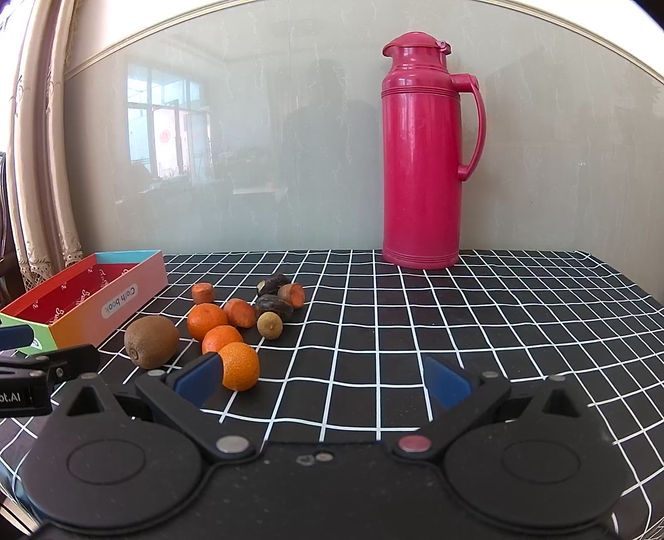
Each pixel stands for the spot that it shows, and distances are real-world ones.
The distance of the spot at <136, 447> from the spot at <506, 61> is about 0.71 m.
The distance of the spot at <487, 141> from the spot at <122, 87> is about 0.81 m.
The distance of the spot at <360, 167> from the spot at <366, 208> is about 0.08 m.
